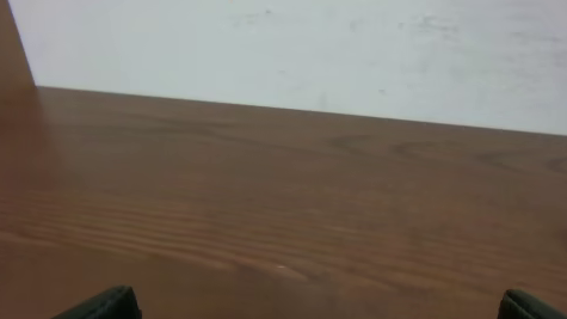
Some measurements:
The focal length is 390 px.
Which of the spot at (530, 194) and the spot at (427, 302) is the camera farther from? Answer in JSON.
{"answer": "spot at (530, 194)"}
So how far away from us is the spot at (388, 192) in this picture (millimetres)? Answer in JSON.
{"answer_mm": 428}
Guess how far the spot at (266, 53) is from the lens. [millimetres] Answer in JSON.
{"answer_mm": 597}
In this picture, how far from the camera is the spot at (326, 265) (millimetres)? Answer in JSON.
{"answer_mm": 331}
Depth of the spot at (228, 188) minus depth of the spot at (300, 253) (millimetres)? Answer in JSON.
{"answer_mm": 88}
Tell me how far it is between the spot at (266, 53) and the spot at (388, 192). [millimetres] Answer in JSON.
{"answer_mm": 297}
